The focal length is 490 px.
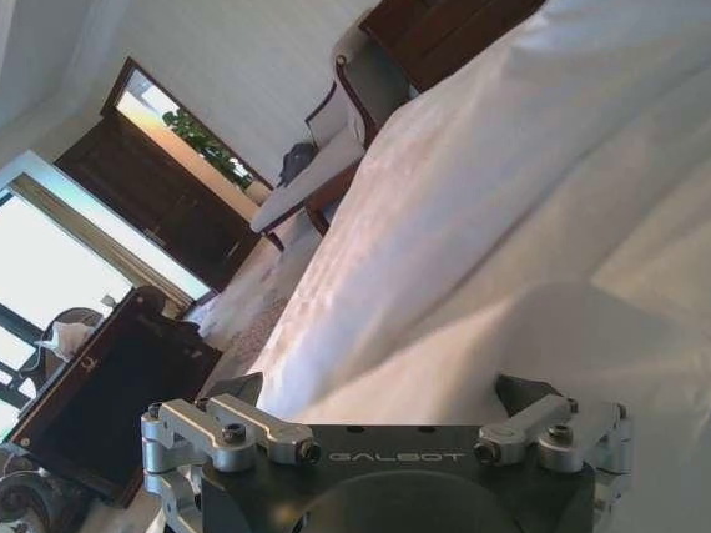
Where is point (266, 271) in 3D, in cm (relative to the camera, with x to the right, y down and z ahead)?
(-74.2, 4.1, 409.1)

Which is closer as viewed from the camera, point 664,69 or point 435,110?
point 664,69

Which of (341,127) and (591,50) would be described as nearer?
(591,50)

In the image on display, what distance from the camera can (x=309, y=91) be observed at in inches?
149.01

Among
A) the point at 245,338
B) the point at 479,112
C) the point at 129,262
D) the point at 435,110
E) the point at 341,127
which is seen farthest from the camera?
the point at 129,262

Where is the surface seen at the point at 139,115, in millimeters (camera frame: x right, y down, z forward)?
(-2143, -1498, 4847)

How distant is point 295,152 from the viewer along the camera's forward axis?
395.3 cm

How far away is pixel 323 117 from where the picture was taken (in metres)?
3.81

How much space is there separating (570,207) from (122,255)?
16.374 ft

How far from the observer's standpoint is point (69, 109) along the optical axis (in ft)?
15.14

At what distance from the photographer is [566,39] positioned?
0.44 m

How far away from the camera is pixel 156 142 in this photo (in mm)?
4879

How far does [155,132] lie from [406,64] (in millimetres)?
3061

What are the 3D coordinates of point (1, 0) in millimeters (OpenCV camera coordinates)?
(-2129, -1602, 2953)

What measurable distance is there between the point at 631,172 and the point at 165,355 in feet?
11.19

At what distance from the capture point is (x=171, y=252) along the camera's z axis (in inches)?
187.10

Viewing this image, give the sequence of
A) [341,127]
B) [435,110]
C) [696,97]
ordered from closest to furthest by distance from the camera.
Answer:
1. [696,97]
2. [435,110]
3. [341,127]

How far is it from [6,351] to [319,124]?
10.716ft

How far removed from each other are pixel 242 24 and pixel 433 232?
3.70 meters

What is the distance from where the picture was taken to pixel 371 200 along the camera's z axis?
1228mm

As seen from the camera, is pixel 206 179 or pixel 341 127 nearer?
pixel 341 127

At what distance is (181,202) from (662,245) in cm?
503.6

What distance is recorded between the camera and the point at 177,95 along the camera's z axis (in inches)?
166.58
